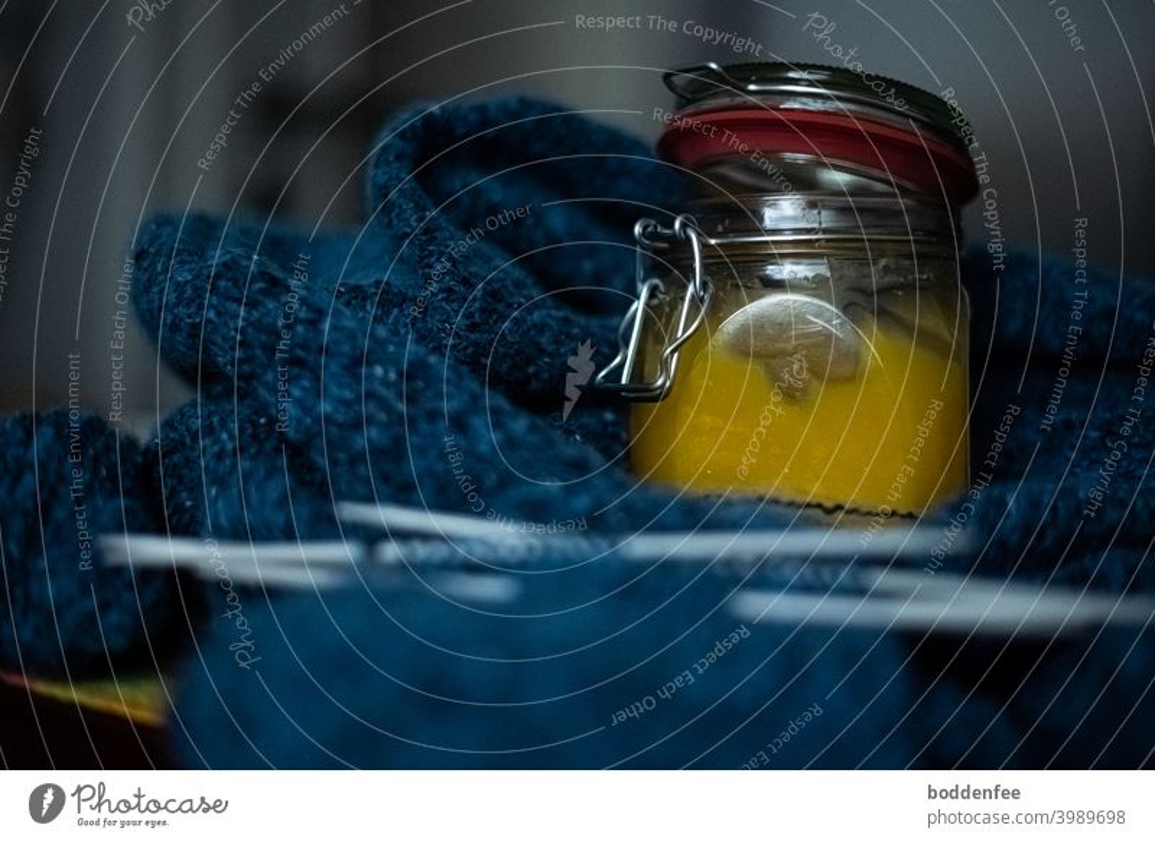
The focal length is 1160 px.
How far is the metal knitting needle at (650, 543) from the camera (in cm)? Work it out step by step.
Edges: (339, 519), (966, 547)
Actual size ≈ 13.0 cm
Size in the image = √((966 - 339)² + (547 - 519)²) = 628 px
Depth = focal length · actual size / size in the image = 1160 · 13.0 / 628 = 24.0 cm
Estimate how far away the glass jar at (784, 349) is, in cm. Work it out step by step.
Edges: (603, 372), (968, 370)
Actual size ≈ 8.4 cm
Size in the image = √((968 - 603)² + (372 - 370)²) = 365 px
Depth = focal length · actual size / size in the image = 1160 · 8.4 / 365 = 26.7 cm
